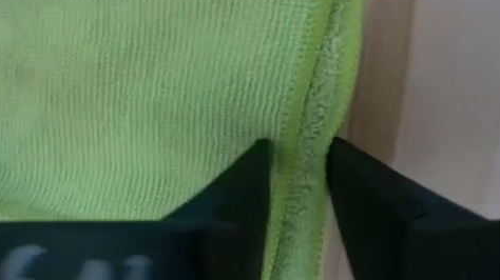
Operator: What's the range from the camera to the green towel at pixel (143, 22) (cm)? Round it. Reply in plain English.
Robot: Roughly 10 cm from the viewpoint.
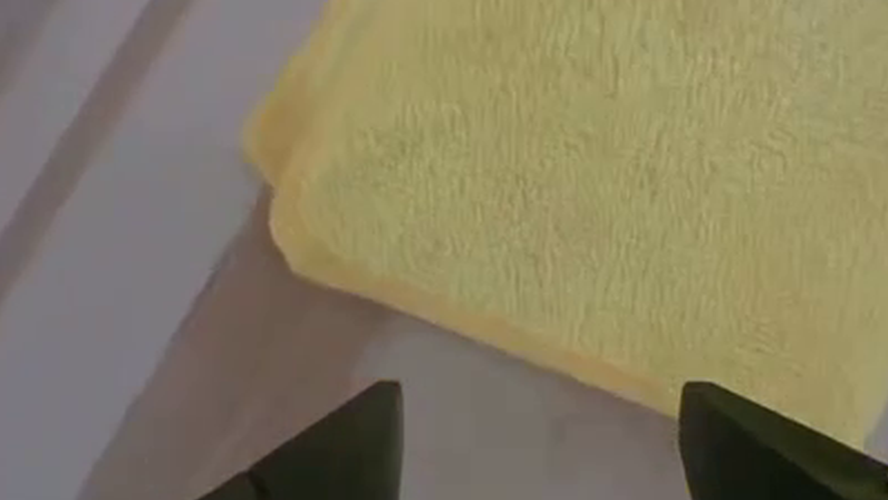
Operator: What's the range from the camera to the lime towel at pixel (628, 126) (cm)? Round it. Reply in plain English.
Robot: Roughly 16 cm from the viewpoint.
